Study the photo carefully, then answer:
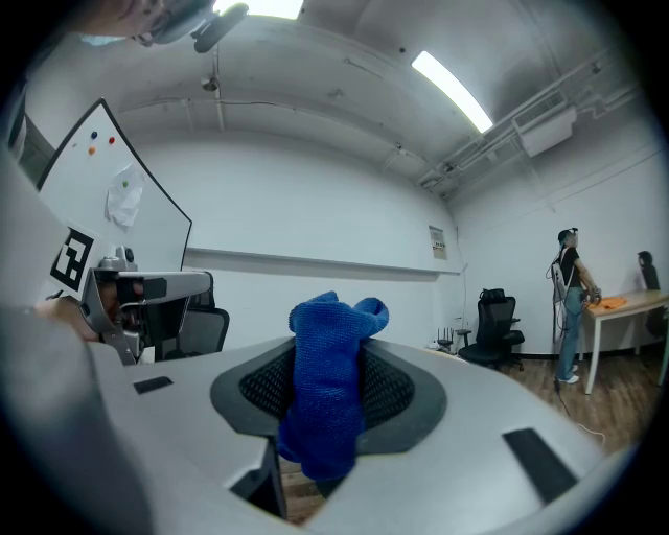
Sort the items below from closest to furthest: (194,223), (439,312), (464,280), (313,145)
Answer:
1. (194,223)
2. (313,145)
3. (439,312)
4. (464,280)

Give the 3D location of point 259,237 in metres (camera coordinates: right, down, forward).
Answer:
(-0.677, -0.216, 1.362)

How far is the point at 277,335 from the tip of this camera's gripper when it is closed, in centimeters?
153.7

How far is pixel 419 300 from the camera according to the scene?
204.7 centimetres

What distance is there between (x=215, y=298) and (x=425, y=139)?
10.498 ft

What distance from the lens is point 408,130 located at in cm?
162.4

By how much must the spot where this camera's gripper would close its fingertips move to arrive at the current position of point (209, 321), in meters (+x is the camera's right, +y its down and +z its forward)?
(-0.780, 0.329, 0.708)

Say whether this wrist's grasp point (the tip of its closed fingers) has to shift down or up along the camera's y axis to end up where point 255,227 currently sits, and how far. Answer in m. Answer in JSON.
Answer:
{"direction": "up", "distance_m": 0.370}

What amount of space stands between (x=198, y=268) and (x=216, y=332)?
0.80 meters

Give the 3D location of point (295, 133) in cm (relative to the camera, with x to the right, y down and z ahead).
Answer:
(-48.2, -161.3, 163.5)

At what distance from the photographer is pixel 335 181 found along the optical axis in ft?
5.82

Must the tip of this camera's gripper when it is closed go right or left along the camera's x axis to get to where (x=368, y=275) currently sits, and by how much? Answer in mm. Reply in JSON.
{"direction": "right", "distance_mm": 422}

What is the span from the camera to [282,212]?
1480mm

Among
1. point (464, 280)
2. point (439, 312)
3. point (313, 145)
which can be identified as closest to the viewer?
point (313, 145)

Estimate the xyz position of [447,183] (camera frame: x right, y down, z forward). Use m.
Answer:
(1.995, -1.362, 2.235)

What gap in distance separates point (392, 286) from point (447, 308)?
1180mm

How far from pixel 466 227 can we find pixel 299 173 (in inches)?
112.58

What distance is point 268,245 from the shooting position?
137.6 centimetres

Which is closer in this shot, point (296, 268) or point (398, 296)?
point (296, 268)

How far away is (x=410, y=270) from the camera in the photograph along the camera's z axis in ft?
6.80

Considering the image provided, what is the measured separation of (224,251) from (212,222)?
12.03 inches

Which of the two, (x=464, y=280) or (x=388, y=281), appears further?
(x=464, y=280)

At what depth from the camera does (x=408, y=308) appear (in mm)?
1951

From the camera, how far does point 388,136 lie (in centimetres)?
166.4

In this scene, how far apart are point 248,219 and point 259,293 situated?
70.2 cm

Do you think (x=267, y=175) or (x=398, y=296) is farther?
(x=398, y=296)

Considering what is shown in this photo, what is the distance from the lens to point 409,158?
6.421 ft
